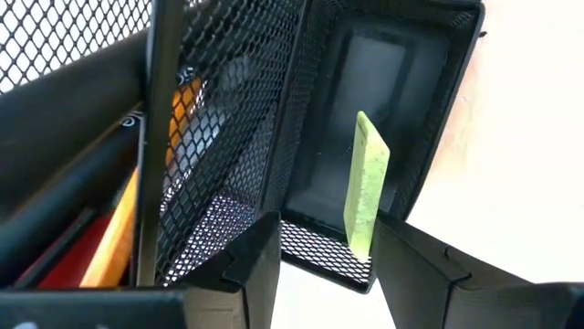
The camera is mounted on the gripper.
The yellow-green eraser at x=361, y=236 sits 1.7 centimeters from the gripper's fingertips.
